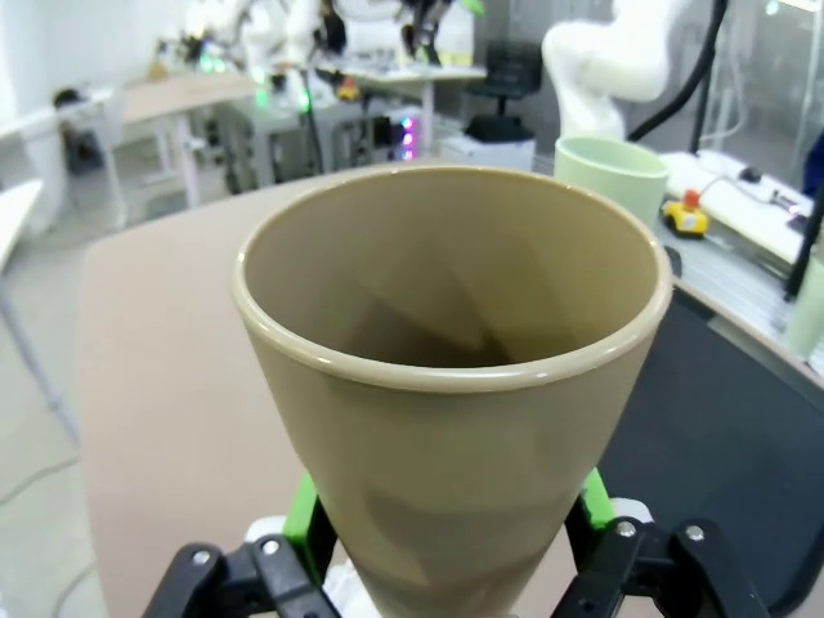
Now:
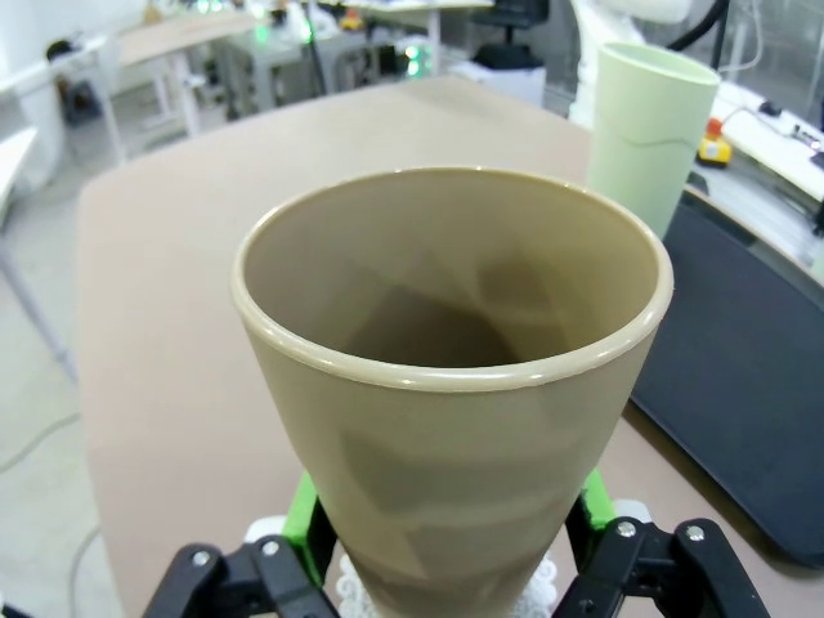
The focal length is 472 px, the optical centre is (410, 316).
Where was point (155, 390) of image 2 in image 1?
[152, 446]
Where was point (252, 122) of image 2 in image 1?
[249, 198]
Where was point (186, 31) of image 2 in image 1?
[189, 92]
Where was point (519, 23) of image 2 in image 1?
[512, 94]
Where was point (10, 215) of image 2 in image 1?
[12, 260]
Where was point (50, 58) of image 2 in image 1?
[58, 105]
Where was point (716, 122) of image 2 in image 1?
[693, 194]
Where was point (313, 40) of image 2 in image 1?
[311, 109]
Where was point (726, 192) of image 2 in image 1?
[702, 263]
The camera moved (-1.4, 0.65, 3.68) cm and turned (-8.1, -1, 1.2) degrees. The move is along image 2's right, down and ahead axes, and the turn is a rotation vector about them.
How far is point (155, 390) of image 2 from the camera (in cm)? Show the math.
Same point in image 1: (152, 446)
Lens distortion: too large to triangulate
Depth by eye: about 26.3 cm
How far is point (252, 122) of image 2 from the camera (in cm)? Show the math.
Same point in image 1: (249, 198)
Lens distortion: too large to triangulate
Depth by eye: about 56.8 cm
